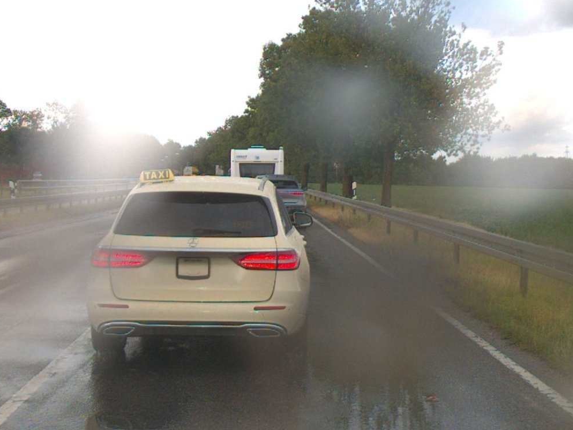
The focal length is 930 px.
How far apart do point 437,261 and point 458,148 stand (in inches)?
1042

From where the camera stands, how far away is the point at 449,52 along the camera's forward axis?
4365cm

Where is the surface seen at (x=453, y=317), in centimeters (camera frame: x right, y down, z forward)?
(183, 107, 1028)

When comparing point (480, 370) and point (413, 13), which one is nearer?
point (480, 370)

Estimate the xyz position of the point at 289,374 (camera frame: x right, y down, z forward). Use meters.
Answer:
(0.03, 1.11, 6.86)

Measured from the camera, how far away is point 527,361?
309 inches

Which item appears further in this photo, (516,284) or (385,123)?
(385,123)

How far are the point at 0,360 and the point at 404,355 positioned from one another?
342 centimetres

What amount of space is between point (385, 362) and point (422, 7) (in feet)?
131

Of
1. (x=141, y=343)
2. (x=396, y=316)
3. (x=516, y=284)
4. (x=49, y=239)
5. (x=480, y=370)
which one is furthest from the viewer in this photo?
(x=49, y=239)

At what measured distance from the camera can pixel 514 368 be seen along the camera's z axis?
752 cm

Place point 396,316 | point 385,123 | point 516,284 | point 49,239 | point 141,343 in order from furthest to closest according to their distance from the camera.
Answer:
1. point 385,123
2. point 49,239
3. point 516,284
4. point 396,316
5. point 141,343

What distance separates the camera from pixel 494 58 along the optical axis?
45.0 meters

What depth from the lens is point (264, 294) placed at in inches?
276

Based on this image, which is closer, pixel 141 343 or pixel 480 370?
pixel 141 343

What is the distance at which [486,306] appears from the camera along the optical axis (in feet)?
34.2

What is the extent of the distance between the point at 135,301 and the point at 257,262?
37.3 inches

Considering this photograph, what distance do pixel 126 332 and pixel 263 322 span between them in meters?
1.03

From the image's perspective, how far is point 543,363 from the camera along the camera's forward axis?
307 inches

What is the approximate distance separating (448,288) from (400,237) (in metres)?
9.45

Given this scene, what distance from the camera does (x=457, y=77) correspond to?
1789 inches

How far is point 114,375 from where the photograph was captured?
7041 millimetres

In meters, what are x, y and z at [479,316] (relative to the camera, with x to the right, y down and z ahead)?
(2.12, 1.06, 10.31)
